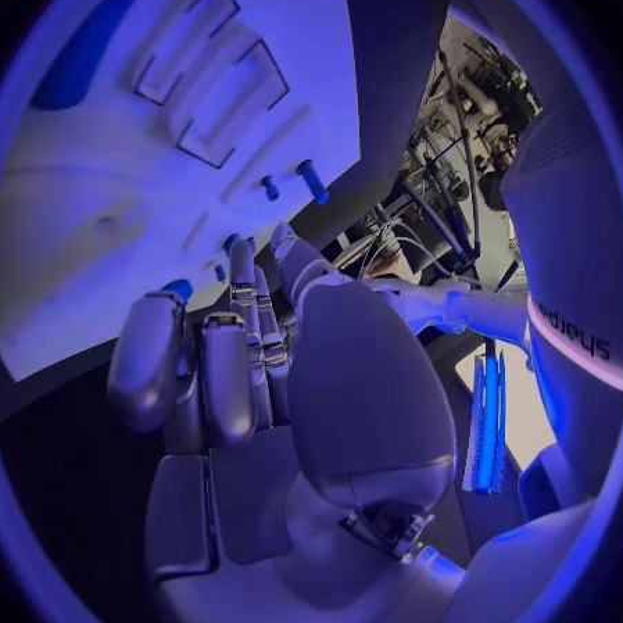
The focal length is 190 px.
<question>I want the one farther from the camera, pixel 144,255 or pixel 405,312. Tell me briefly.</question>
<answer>Pixel 405,312 is the more distant one.</answer>
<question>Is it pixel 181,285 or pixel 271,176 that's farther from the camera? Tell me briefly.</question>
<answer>Pixel 181,285 is further away.</answer>
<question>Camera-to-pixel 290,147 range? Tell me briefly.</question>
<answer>Pixel 290,147 sits about 0.157 m away.</answer>
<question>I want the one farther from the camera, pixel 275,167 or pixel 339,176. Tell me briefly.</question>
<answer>Pixel 339,176 is the more distant one.</answer>
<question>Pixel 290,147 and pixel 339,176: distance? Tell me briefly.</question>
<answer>About 0.156 m.</answer>
